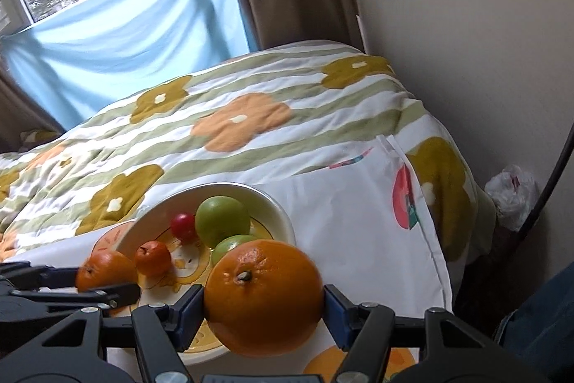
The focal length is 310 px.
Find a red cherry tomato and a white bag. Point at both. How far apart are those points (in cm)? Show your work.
Red cherry tomato: pixel (181, 225), depth ≈ 32.3 cm
White bag: pixel (512, 189), depth ≈ 53.7 cm
Gap across the image ≈ 67.5 cm
Depth gap = 53.7 − 32.3 = 21.4 cm
Distance = √(gap across the image² + depth gap²) = √(67.5² + 21.4²) = 70.8 cm
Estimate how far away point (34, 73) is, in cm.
124.2
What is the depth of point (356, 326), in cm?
9.4
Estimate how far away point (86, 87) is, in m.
1.390
